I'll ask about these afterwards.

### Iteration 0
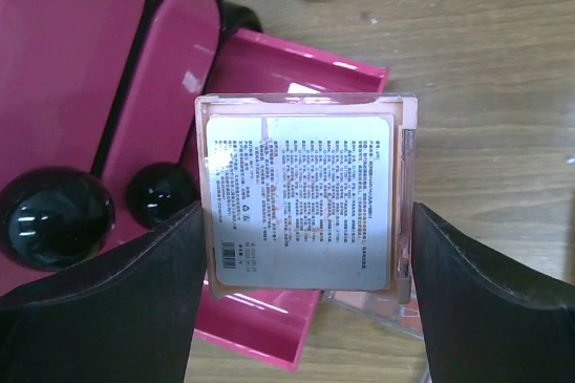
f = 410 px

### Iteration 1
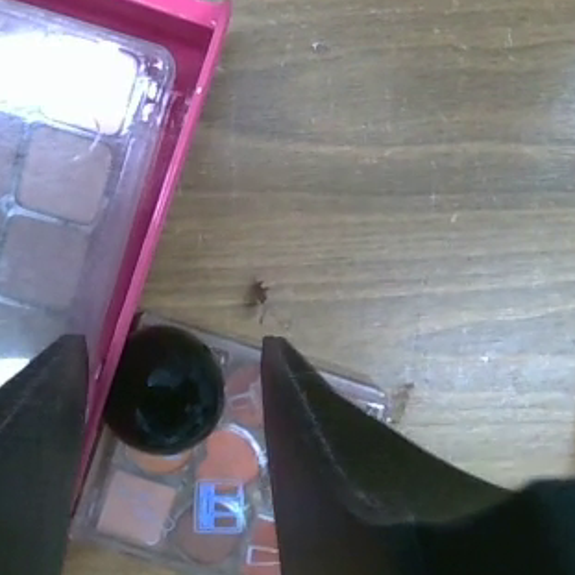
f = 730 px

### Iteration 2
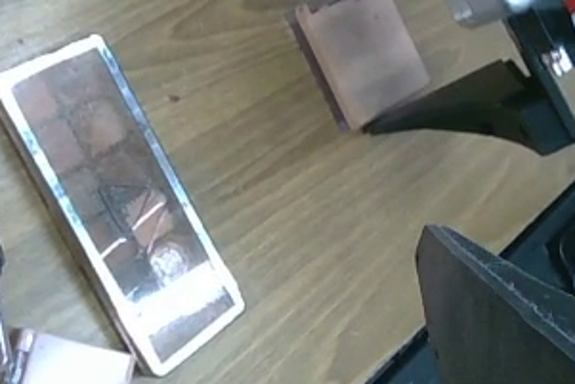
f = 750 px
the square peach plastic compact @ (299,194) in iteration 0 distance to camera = 134 mm.
